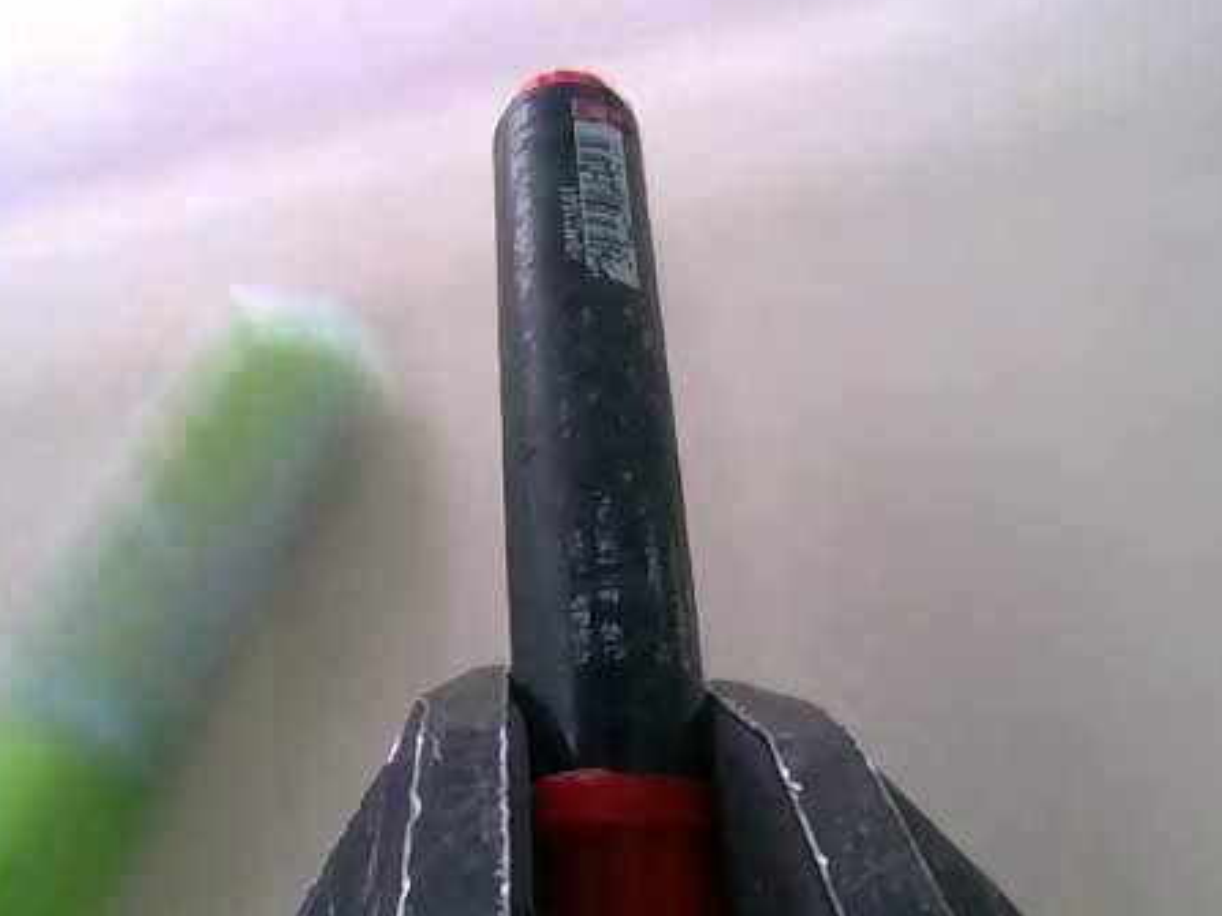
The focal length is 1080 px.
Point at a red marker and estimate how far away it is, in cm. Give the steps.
Position in the image: (602, 479)
Opposite edges: (513, 658), (695, 638)
Size in the image = √((695 - 513)² + (658 - 638)²) = 183 px
True size ≈ 1.6 cm
Distance = focal length × true size / size in the image = 1080 × 1.6 / 183 = 9.4 cm
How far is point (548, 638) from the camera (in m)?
0.09
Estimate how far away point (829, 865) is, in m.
0.07
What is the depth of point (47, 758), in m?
0.13
